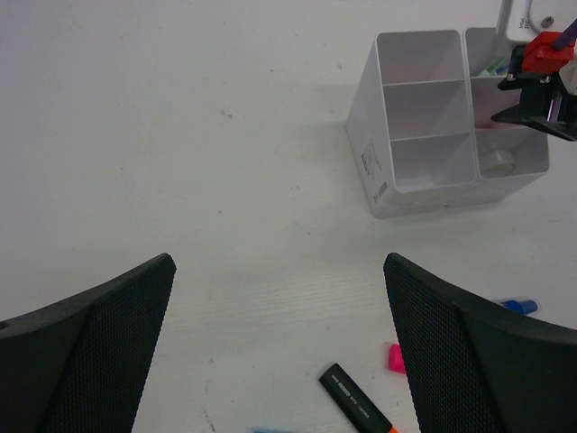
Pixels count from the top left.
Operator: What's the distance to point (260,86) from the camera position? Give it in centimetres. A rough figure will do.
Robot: 47
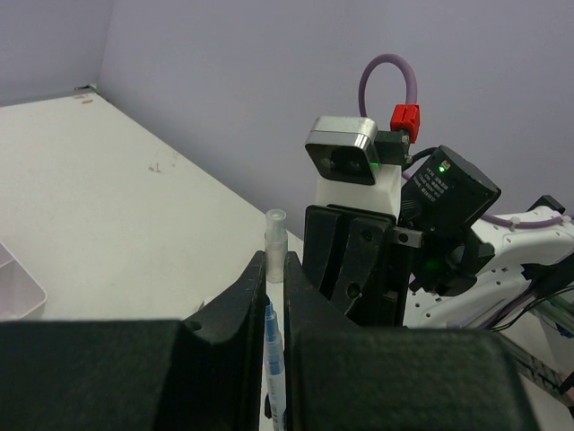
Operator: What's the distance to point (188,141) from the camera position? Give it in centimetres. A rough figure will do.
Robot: 82
